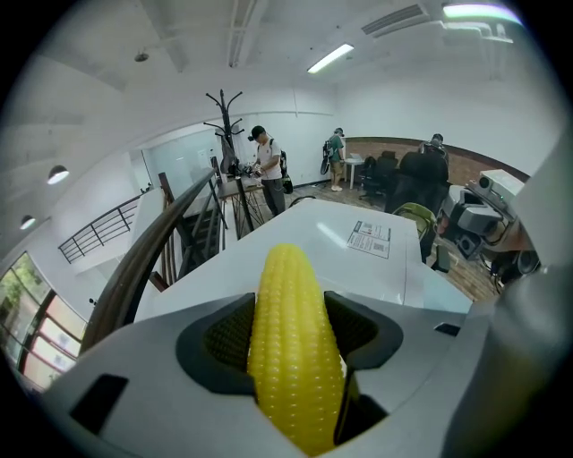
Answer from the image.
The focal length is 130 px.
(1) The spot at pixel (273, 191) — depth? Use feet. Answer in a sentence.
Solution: The distance between the lens and the spot at pixel (273, 191) is 6.9 feet.
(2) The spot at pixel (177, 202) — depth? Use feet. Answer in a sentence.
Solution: The distance between the lens and the spot at pixel (177, 202) is 1.8 feet.
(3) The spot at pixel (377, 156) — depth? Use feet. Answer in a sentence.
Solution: The distance between the lens and the spot at pixel (377, 156) is 9.3 feet.
